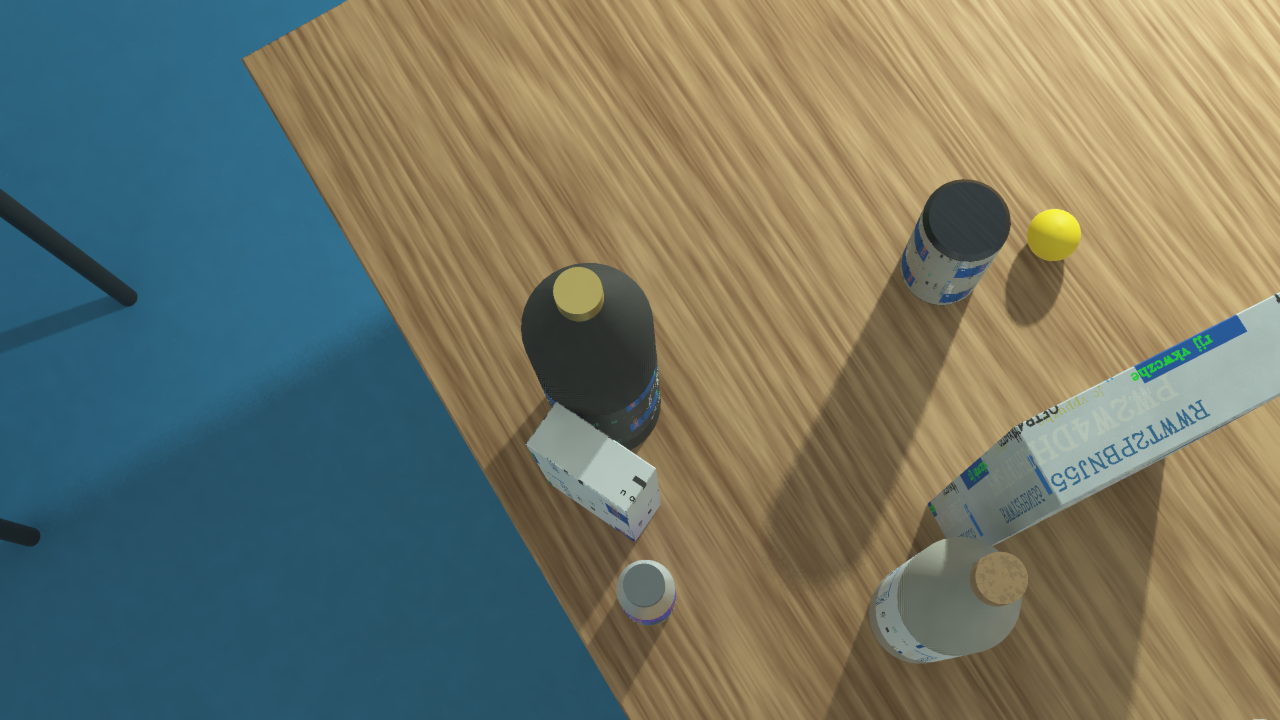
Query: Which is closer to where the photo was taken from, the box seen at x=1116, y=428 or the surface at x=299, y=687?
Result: box seen at x=1116, y=428
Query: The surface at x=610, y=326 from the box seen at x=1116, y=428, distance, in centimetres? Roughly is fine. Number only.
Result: 31
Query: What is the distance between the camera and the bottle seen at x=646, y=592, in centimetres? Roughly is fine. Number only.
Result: 97
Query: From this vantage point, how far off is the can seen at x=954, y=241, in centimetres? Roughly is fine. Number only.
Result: 103
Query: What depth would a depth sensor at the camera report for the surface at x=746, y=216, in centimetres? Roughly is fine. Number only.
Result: 117
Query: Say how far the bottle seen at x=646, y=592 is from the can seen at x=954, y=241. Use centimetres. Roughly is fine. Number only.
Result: 35
